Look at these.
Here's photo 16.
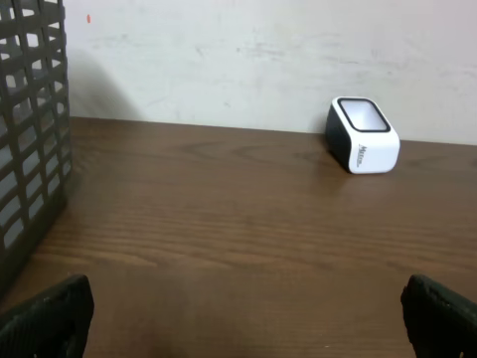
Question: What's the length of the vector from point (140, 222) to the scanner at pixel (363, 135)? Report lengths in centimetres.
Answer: 33.7cm.

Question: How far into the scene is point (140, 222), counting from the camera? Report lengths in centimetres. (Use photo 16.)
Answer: 36.7cm.

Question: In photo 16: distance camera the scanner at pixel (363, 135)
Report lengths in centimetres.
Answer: 47.8cm.

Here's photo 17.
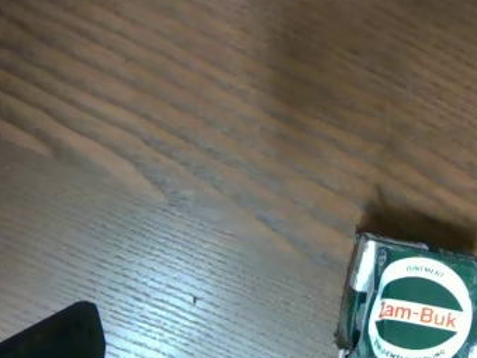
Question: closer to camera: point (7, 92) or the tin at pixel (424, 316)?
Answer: The tin at pixel (424, 316).

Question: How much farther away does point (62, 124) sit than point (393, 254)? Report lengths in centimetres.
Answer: 3.9cm.

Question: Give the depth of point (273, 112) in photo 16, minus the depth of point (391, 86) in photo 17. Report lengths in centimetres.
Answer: 37.3cm.

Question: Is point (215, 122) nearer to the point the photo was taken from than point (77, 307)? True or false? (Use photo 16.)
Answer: False.

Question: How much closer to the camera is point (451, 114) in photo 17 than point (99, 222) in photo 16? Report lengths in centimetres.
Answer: 13.6cm.

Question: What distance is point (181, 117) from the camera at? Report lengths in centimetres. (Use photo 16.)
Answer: 59.9cm.

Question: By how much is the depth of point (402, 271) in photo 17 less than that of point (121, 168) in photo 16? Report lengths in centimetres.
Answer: 25.7cm.

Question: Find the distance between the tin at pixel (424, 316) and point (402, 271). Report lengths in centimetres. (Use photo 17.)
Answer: 2.4cm.

